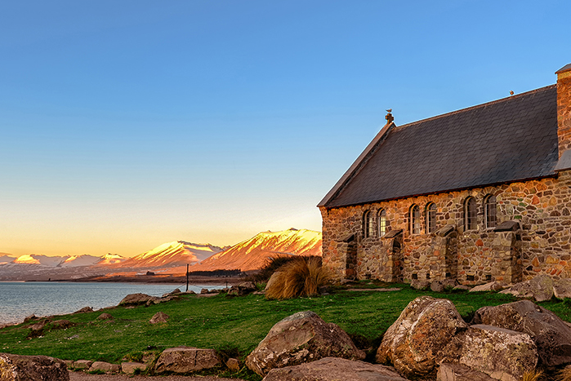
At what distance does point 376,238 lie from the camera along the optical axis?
100.0ft

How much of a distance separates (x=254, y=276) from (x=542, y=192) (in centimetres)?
1692

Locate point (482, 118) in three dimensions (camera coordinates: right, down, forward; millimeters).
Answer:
(10730, -3826, 29109)

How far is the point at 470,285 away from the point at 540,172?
5.91m

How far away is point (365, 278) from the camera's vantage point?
101ft

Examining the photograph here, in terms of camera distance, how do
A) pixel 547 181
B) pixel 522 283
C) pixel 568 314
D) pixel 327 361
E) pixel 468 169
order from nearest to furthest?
pixel 327 361, pixel 568 314, pixel 522 283, pixel 547 181, pixel 468 169

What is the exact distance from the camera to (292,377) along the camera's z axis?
7643 mm

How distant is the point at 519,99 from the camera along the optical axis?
27.8 meters

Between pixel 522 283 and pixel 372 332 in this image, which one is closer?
pixel 372 332

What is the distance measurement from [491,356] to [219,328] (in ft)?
28.4

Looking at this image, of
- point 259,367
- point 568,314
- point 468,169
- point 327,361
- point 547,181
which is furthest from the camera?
point 468,169

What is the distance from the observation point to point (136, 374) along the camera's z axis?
12.7m

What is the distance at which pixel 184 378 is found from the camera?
11857mm

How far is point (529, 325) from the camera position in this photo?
402 inches

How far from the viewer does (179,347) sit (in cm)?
1292

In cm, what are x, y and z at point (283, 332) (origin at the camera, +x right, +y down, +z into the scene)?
(4, 274, 1069)

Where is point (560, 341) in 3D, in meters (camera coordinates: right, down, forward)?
(5.29, 2.91, 10.00)

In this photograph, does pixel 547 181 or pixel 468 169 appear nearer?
pixel 547 181

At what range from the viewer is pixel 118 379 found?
40.1 feet

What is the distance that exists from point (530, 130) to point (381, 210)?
9.01 meters

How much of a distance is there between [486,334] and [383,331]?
3.37 m

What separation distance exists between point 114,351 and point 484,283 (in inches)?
604
